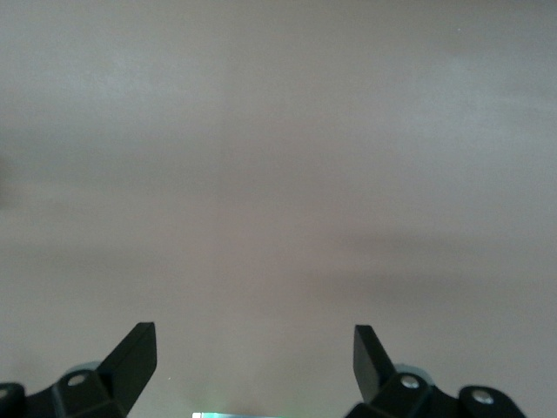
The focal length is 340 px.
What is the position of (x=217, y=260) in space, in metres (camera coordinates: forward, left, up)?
(0.582, 0.110, -0.087)

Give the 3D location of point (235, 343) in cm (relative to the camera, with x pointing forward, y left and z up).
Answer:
(61.2, 8.3, -24.3)

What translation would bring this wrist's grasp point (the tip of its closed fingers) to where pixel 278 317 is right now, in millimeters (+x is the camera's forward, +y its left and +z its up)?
(440, -8, -132)

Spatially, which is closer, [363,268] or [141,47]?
[141,47]

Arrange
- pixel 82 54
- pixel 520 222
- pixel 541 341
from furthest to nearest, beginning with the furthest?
pixel 541 341 > pixel 520 222 > pixel 82 54

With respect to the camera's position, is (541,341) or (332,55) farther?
(541,341)

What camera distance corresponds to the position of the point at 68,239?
0.568 m

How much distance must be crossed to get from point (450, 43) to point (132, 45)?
49.3cm

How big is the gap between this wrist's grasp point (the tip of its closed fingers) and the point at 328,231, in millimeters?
424

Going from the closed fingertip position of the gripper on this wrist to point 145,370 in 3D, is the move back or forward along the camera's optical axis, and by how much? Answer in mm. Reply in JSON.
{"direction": "back", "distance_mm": 25}

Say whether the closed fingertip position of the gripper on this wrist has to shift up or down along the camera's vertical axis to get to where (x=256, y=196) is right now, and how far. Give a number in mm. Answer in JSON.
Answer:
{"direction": "up", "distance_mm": 83}

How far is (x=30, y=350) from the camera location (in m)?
0.604

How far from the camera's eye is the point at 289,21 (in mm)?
511

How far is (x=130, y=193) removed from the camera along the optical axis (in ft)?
1.823

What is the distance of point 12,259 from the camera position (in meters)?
0.572

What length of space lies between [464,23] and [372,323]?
518 mm

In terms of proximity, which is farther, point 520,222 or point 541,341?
point 541,341

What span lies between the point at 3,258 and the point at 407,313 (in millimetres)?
713

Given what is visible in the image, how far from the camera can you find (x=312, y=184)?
561 mm

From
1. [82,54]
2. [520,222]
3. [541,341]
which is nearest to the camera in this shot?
[82,54]

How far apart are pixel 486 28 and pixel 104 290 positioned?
764mm

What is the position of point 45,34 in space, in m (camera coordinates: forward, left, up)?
(0.506, 0.356, 0.267)

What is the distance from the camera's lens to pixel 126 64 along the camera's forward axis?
51.7 centimetres

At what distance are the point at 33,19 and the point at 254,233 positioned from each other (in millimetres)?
467

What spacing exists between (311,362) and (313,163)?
36.6 cm

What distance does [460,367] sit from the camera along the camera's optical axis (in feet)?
2.066

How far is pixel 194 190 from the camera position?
0.558 m
